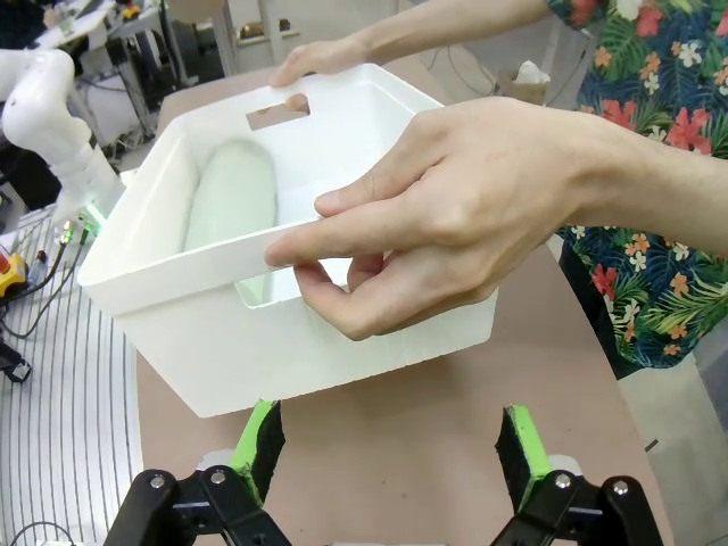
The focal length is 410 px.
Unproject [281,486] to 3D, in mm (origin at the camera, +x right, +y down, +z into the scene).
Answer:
(-91, 219, 408)

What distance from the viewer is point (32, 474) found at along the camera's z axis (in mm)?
516

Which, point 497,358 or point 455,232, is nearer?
point 455,232

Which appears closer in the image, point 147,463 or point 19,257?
point 147,463

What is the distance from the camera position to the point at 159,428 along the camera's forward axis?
44.2cm

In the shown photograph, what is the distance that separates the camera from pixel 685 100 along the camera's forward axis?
0.28 meters

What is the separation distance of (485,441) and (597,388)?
166 millimetres

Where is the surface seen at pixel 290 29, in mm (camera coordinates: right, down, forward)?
(-640, -2246, 3047)

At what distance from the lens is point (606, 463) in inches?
15.66

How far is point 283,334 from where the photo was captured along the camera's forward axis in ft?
0.84

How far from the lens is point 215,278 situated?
21.1 cm

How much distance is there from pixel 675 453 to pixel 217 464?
1.78 metres

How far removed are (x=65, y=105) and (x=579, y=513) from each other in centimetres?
86.4

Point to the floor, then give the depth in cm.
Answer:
(680,427), 123.6 cm

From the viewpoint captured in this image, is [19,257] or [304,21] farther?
[304,21]

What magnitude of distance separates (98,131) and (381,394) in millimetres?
2607

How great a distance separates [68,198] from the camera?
0.70 metres

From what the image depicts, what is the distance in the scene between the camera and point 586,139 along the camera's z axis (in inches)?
5.54
